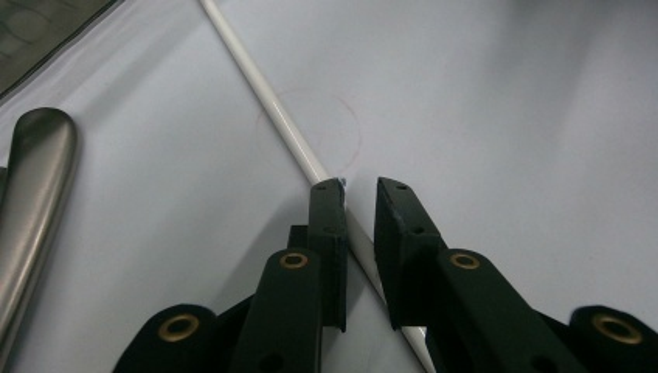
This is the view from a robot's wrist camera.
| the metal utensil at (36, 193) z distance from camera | 10.0 centimeters |
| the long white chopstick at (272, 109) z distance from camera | 12.7 centimeters |
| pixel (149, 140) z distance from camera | 11.7 centimeters |
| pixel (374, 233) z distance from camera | 9.5 centimeters |
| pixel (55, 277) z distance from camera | 9.8 centimeters |
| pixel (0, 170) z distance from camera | 10.4 centimeters |
